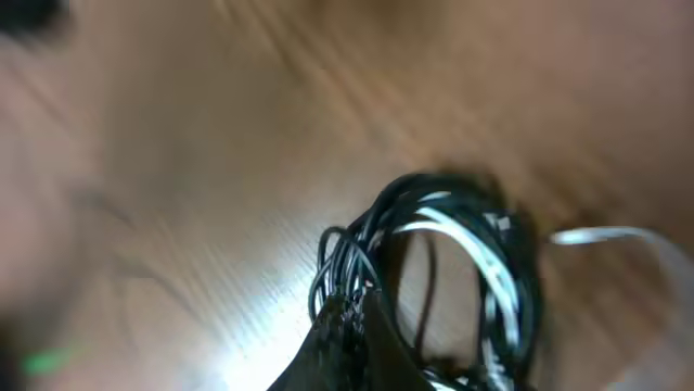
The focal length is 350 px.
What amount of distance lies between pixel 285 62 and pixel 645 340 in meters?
0.28

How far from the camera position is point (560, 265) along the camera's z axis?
0.628 ft

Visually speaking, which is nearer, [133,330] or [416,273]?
[416,273]

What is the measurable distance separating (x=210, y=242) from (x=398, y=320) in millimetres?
150

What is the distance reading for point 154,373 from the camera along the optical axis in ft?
0.88

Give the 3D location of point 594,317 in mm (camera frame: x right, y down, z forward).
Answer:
(132, 65, 183)

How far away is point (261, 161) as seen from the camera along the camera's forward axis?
263 millimetres

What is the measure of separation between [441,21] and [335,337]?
226mm

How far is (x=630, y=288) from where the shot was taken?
0.18 m

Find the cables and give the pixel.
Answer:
[439,266]

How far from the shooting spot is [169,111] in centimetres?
30.1

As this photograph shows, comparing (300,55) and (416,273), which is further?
(300,55)

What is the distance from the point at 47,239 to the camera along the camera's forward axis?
0.33 metres

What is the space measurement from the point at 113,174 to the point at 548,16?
35.8 centimetres

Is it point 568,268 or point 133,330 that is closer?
point 568,268

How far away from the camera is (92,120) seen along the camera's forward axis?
333mm

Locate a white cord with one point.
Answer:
[468, 241]

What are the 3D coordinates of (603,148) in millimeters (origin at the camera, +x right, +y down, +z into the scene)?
(143, -25, 192)

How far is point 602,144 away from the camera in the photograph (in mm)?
193
